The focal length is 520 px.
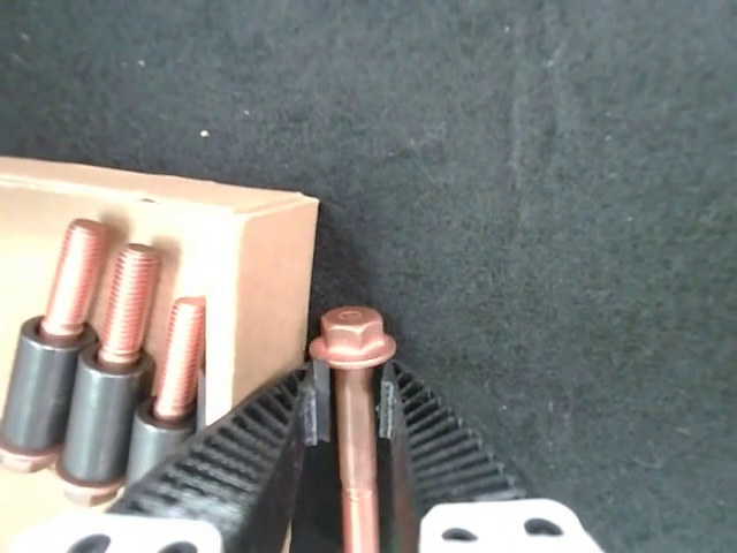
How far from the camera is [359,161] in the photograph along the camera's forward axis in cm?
13.4

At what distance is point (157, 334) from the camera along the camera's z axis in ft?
0.500

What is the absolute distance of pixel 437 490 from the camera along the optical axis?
8.2cm

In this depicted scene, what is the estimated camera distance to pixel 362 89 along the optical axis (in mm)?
129

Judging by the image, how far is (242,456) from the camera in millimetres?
89

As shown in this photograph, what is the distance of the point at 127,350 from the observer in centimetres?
14.2

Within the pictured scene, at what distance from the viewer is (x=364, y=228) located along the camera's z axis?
139mm

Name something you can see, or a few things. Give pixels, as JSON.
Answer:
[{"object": "cardboard box", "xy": [270, 277]}, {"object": "bolt", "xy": [356, 460]}]

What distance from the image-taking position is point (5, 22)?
13.1 centimetres
